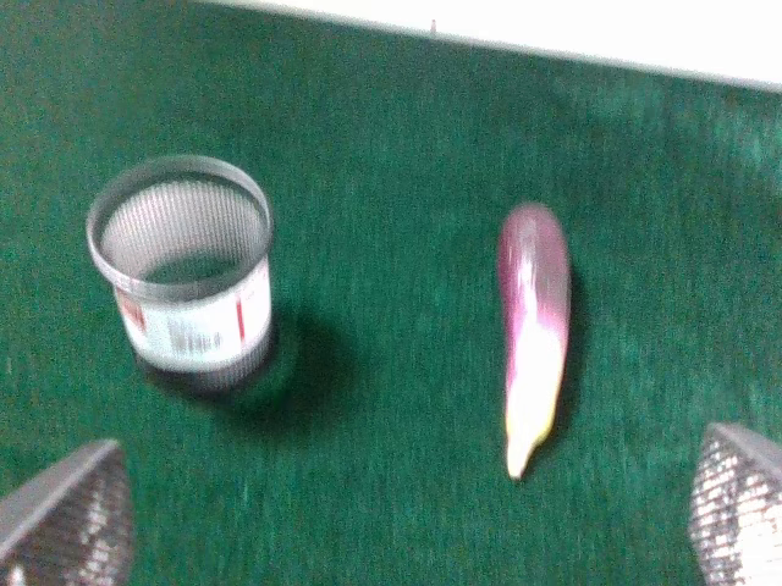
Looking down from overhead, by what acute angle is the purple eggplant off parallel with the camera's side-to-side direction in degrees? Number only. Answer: 88
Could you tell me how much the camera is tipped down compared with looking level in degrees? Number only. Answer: 52
